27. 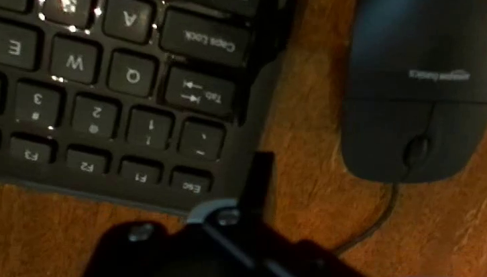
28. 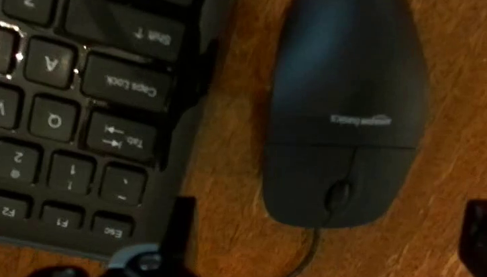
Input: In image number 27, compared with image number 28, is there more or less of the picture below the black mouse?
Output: more
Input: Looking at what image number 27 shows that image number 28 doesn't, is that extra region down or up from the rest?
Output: down
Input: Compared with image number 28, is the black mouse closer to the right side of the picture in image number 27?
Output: yes
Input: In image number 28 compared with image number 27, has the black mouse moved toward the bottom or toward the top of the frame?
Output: toward the bottom
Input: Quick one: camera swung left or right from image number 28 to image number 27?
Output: left
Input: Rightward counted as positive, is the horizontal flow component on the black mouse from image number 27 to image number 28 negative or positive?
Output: negative
